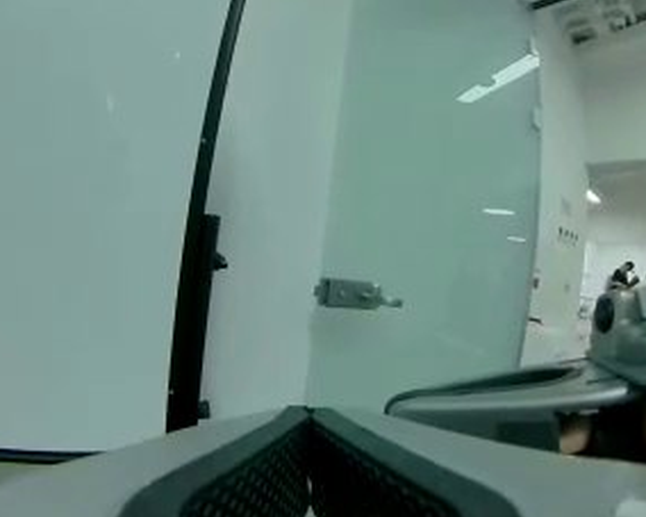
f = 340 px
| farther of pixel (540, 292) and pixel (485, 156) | pixel (540, 292) |
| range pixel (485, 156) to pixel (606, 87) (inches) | 107 |
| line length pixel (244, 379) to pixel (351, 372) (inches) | 12 |
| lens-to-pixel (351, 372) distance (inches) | 37 |
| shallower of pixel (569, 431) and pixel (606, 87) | pixel (569, 431) |
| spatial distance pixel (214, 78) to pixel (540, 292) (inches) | 78 |
